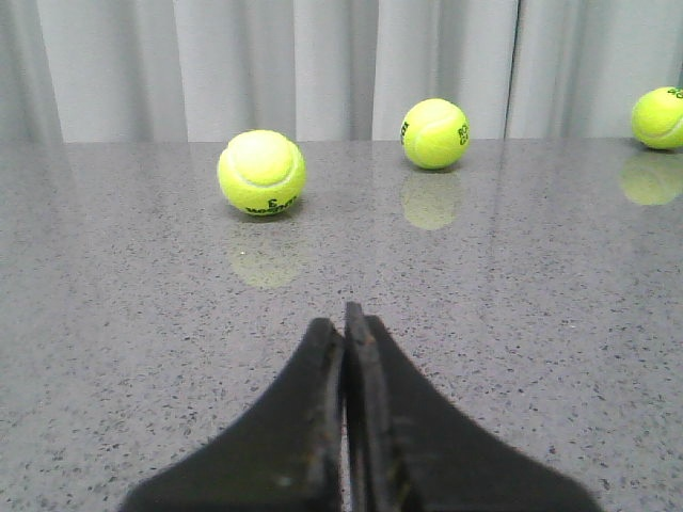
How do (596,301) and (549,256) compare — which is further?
(549,256)

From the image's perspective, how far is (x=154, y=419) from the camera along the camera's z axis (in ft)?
0.729

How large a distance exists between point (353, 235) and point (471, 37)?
1.145ft

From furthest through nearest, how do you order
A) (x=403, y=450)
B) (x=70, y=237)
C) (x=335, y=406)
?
(x=70, y=237) → (x=335, y=406) → (x=403, y=450)

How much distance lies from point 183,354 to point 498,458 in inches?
8.78

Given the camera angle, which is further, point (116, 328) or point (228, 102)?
point (228, 102)

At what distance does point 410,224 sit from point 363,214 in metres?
0.042

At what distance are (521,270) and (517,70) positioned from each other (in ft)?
1.224

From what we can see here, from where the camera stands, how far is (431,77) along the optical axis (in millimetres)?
634

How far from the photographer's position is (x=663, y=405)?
219 millimetres

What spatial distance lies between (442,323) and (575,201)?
0.224 metres

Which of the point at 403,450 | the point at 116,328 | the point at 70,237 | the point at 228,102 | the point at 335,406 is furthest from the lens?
the point at 228,102

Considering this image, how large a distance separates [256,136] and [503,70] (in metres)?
0.352

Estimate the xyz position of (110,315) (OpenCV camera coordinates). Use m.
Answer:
(-0.131, 0.047, 0.298)

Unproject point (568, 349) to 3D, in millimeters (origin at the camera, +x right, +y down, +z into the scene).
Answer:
(109, 57, 255)

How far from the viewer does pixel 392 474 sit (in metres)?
0.069

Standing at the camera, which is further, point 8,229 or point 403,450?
point 8,229

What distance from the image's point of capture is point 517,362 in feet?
0.814

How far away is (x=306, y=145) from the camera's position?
0.642 meters

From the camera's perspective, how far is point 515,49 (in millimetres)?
613

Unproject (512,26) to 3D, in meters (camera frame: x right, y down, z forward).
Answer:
(0.194, -0.234, 0.599)

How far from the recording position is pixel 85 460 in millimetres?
204

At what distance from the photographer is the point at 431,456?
6.6cm
